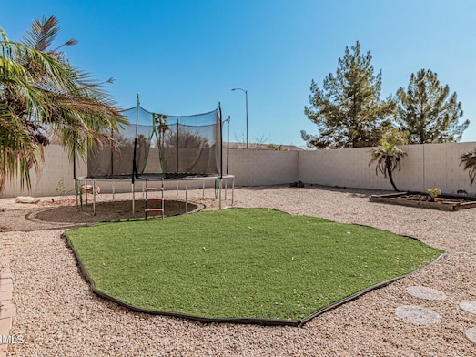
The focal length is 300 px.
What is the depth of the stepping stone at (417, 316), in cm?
210.5
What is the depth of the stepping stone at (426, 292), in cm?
245.7
